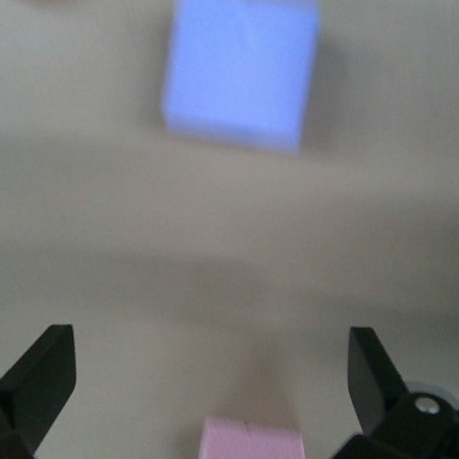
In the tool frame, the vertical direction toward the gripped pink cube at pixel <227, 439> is down.
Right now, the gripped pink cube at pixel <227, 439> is 0.14 meters from the gripper tips.
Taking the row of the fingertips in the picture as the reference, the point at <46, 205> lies above it.
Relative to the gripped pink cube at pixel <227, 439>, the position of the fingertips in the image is higher.
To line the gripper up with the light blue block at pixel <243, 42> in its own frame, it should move 0.01 meters to the right and 0.12 meters up.
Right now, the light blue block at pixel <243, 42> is 0.12 meters from the gripper tips.
